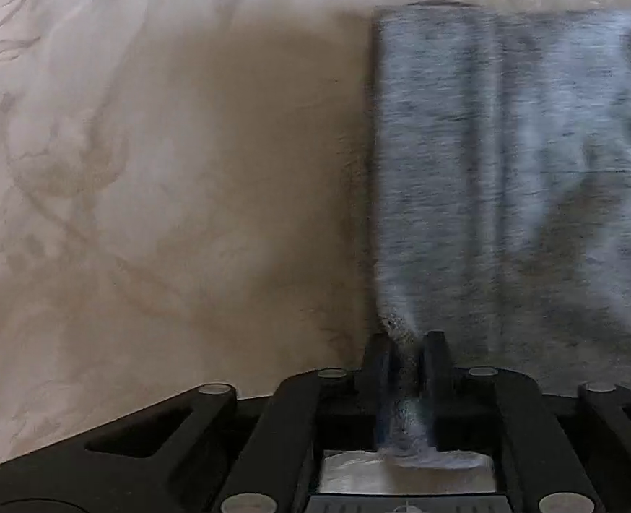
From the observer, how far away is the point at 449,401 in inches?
3.79

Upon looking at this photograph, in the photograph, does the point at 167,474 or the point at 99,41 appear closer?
the point at 167,474

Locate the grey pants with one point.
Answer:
(627, 205)

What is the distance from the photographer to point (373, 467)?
0.469 feet

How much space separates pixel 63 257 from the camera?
16.7 cm

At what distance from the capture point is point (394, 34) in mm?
166

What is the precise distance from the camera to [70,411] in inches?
5.97

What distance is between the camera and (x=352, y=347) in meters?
0.161

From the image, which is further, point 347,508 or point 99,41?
point 99,41

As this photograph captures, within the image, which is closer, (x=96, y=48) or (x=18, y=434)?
(x=18, y=434)

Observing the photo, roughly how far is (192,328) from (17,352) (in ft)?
0.208

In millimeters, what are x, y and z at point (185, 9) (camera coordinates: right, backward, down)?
(-58, -204, -101)

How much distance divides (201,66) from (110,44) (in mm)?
44

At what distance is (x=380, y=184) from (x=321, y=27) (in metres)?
0.090

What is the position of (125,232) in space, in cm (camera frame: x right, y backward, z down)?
(-6.4, -17.1, -0.7)

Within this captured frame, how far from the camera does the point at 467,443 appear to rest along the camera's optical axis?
93mm

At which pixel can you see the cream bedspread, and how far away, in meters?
(121, 31), 0.199 meters

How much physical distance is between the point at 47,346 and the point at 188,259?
0.057 meters

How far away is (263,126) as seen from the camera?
186 millimetres
